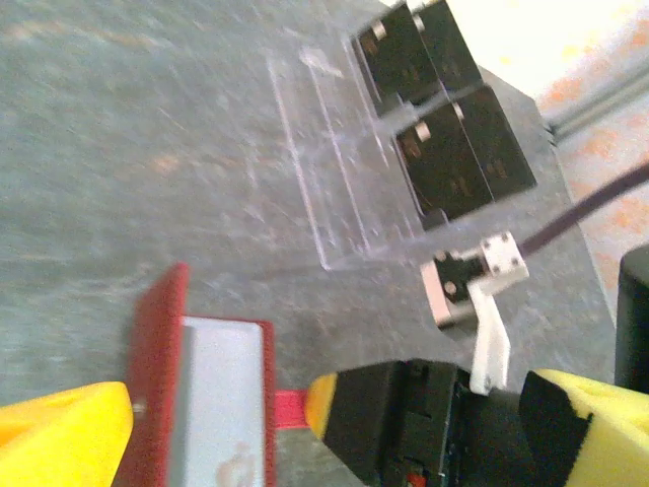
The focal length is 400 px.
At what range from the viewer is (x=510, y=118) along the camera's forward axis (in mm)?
597

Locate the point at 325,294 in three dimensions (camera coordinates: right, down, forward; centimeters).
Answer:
(0.4, 3.6, 28.6)

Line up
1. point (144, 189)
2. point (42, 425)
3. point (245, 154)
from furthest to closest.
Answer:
1. point (245, 154)
2. point (144, 189)
3. point (42, 425)

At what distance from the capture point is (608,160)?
2.173 ft

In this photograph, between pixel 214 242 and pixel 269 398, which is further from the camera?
pixel 214 242

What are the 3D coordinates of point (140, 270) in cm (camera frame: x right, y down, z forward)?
(-10.1, 1.5, 22.5)

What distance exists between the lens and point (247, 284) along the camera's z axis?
25.7 centimetres

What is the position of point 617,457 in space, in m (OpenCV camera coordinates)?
(0.048, 0.034, 0.064)

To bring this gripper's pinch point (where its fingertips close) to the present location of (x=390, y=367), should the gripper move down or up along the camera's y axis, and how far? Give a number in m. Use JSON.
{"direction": "down", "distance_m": 0.027}

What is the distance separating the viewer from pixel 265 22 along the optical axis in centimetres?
36.8

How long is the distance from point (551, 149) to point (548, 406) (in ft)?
2.173

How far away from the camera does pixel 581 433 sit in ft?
0.239

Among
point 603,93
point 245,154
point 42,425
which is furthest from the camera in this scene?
point 603,93

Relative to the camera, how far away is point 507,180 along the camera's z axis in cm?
26.9

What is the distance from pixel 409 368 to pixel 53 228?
7.87 inches

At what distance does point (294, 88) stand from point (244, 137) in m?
0.084

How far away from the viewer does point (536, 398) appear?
0.087 m

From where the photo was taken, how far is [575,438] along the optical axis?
7.4 centimetres

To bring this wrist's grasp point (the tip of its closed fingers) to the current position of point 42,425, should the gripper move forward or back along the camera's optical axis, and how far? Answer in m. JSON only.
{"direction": "back", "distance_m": 0.024}

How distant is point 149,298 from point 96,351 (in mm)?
35

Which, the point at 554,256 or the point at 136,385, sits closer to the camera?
the point at 136,385

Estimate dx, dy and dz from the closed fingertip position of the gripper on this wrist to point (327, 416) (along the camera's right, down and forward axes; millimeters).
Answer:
(3, 57, 119)

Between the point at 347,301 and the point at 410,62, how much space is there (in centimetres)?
19.4

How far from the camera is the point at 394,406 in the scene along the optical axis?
19.5 centimetres

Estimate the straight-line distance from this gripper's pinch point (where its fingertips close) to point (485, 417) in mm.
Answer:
112

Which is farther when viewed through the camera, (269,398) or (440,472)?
(269,398)

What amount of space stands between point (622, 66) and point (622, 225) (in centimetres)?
25.2
